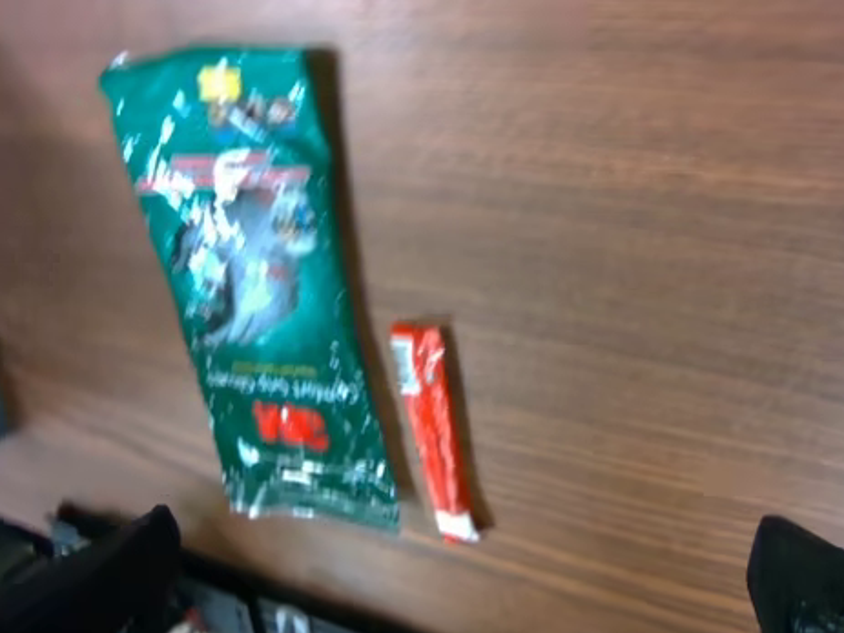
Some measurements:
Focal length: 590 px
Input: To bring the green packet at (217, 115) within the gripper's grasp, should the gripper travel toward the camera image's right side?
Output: No
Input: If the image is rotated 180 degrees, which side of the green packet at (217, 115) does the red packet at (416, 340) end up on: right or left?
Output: Left
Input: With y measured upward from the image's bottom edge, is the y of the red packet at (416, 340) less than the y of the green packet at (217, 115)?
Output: Yes
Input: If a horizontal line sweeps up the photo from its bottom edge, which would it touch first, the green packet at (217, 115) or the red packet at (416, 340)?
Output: The red packet
